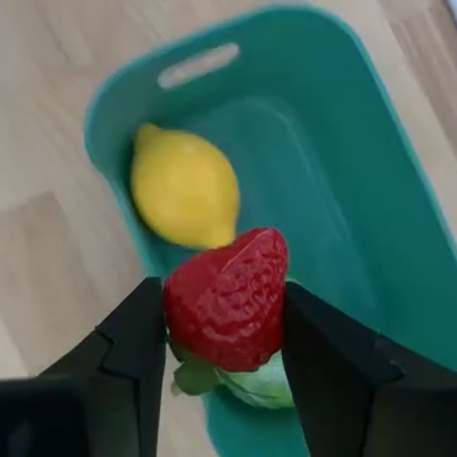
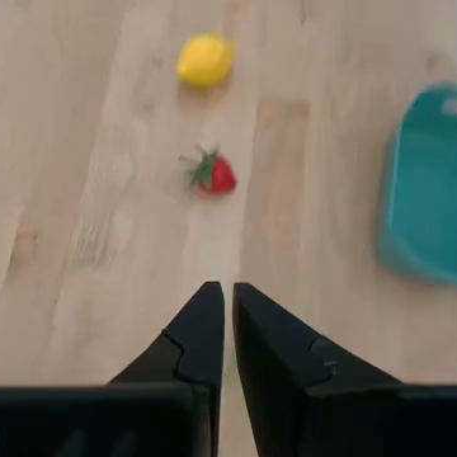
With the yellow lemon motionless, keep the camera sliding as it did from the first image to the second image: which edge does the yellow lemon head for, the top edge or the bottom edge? the top edge
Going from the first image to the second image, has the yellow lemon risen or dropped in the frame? risen
